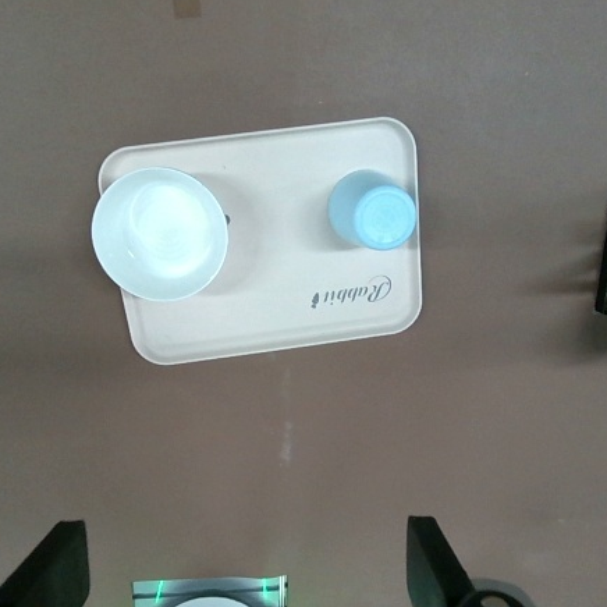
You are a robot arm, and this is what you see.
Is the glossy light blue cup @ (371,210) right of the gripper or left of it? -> right
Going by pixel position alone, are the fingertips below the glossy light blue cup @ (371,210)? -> yes
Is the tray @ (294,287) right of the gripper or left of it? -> right
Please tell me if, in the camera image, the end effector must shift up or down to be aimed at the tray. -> up
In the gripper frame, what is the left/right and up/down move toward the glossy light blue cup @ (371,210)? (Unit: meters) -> 0.084 m to the right / 0.133 m up
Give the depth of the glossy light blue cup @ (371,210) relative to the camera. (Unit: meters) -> roughly 0.461 m
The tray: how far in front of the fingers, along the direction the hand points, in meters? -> roughly 0.408 m
